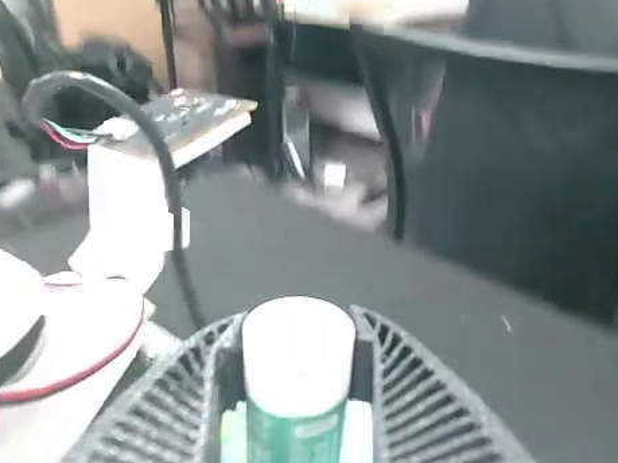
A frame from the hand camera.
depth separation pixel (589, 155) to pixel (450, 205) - 14 centimetres
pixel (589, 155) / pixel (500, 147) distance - 9 centimetres
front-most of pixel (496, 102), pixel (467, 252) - pixel (496, 102)
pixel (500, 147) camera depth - 65 centimetres
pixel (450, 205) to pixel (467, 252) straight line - 6 centimetres
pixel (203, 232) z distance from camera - 61 centimetres
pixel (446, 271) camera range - 54 centimetres
